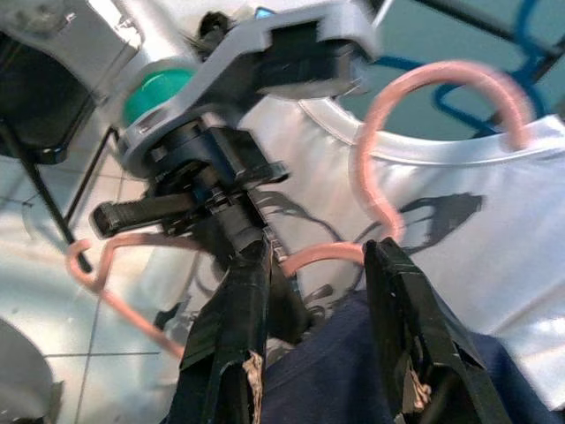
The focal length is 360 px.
nearer the camera? the spot at [225, 56] or the spot at [255, 317]
Options: the spot at [255, 317] | the spot at [225, 56]
the spot at [255, 317]
Depth-wise, the spot at [424, 405] or the spot at [179, 190]: which comes first?
Options: the spot at [179, 190] | the spot at [424, 405]
the spot at [424, 405]
For this image, determine the depth of the spot at [408, 387].
Options: 101mm | 68mm
68mm
